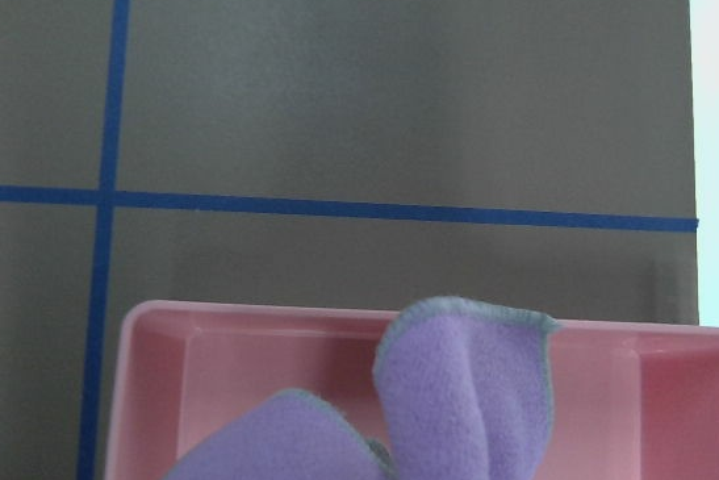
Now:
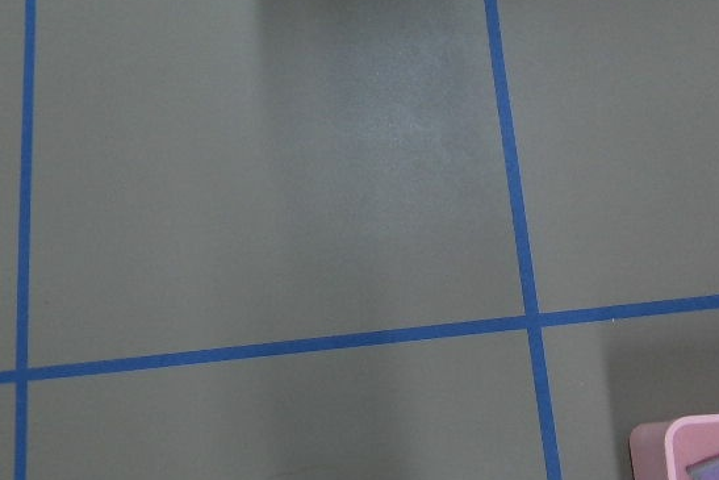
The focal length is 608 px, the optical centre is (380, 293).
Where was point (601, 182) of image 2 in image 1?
[218, 55]
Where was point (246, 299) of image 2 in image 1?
out of view
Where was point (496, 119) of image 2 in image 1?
out of view
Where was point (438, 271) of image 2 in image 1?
[3, 122]
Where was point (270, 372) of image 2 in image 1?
out of view
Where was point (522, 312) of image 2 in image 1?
[96, 186]
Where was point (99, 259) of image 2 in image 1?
out of view
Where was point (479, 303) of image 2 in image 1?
[46, 167]
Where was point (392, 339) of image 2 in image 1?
out of view
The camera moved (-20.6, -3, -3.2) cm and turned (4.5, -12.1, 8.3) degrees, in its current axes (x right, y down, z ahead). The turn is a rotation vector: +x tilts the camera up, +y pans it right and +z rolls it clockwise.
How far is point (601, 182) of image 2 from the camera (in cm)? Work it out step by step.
Same point in image 1: (218, 55)
Lens distortion: small
Without the rotation = (218, 55) rotated by (-4.5, 12.1, -8.3) degrees = (325, 131)
Shift in x = 325 - 601 = -276 px
Pixels from centre = 325 - 380 = -55 px
Depth = (focal length × move right - pixels from centre × move ahead) / shift = (608 × (-20.6) - (-55) × (-3.2)) / (-276) = (-12524.8 - 176) / (-276) = -12700.8 / (-276) = 46.0 cm
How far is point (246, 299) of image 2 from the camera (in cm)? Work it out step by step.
Same point in image 1: out of view, so can't triangulate
Estimated depth ≈ 47.5 cm
